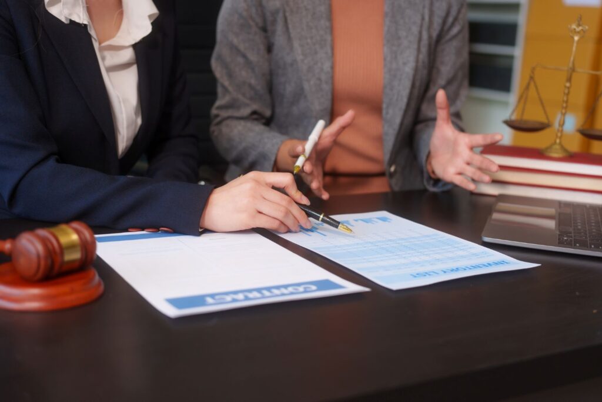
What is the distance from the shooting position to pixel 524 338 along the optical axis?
634mm

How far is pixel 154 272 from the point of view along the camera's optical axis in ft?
2.43

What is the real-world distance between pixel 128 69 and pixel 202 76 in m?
0.76

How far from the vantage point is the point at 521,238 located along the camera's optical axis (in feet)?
3.14

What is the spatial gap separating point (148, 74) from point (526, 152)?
0.75 meters

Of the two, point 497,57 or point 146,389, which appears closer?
point 146,389

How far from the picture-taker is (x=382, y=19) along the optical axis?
154 cm

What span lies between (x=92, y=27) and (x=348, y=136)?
644 millimetres

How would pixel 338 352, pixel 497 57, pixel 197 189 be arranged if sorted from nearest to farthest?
pixel 338 352 → pixel 197 189 → pixel 497 57

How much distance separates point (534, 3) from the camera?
299 centimetres

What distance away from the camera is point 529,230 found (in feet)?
3.27

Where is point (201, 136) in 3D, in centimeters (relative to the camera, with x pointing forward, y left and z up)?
(196, 30, 19)

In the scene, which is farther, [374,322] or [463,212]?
[463,212]

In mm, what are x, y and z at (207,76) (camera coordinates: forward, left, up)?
(1966, 282, 373)

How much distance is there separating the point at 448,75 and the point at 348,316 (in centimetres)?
105

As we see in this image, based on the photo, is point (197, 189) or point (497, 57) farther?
point (497, 57)

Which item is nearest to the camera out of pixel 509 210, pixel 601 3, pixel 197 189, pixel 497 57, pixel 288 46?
pixel 197 189

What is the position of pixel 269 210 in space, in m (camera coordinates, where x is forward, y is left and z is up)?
(0.91, 0.04, -0.01)

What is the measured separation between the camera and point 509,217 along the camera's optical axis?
107 cm

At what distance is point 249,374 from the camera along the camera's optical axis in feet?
1.75

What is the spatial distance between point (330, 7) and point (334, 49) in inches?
3.9

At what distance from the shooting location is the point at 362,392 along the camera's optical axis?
1.69 ft

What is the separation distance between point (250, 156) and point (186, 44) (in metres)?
0.66
